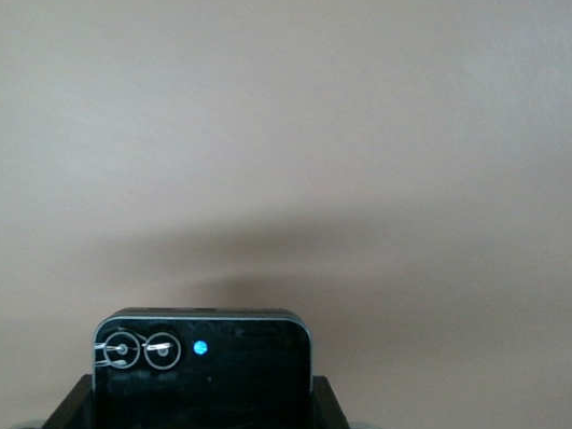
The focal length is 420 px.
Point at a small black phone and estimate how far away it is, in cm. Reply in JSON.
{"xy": [201, 390], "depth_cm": 13.6}
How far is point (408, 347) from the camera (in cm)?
30.0
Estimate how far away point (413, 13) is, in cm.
26.8
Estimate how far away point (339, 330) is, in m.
0.29
